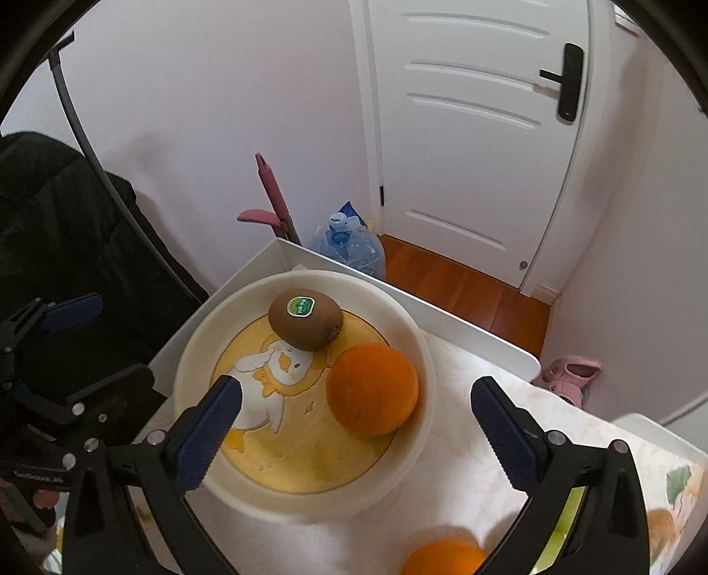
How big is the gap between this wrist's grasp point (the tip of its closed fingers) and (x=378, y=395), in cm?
2.8

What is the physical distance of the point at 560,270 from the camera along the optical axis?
887 millimetres

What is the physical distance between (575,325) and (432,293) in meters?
0.628

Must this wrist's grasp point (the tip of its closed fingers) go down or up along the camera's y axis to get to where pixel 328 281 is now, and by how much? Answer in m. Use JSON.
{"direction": "up", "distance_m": 0.054}

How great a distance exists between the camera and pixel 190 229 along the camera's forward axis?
0.580m

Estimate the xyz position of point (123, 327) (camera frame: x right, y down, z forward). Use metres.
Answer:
(-0.386, 0.042, 0.329)

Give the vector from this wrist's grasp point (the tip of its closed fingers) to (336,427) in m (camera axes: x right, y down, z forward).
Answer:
(-0.015, 0.053, 0.051)

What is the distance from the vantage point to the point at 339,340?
8.74 inches

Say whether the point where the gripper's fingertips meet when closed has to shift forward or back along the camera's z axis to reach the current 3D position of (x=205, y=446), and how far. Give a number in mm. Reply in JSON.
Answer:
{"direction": "back", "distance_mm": 59}

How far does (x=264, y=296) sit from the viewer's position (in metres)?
0.232

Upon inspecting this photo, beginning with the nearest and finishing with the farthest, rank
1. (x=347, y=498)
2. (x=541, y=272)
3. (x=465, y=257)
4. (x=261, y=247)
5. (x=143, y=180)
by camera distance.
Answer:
(x=347, y=498) < (x=143, y=180) < (x=261, y=247) < (x=541, y=272) < (x=465, y=257)

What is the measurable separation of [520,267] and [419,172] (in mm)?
600

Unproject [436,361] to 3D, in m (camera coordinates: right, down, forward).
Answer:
(0.065, 0.047, 0.206)

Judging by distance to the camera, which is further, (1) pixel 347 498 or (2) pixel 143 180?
(2) pixel 143 180

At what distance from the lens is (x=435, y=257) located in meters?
1.275

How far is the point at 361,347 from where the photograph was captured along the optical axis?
0.168 m

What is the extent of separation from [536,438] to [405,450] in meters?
0.100

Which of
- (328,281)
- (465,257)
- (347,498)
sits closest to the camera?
(347,498)

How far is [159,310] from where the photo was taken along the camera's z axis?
0.411 meters

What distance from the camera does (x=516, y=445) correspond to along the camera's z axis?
0.214 ft

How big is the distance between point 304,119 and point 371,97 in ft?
1.068

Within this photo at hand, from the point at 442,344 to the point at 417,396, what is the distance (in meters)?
0.068

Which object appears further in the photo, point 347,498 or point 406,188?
point 406,188

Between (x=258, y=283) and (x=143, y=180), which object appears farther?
(x=143, y=180)

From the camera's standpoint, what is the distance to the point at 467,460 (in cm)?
15.7

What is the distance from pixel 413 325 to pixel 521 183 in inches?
35.71

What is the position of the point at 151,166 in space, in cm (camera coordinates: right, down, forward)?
(-44.4, -29.4, 41.3)
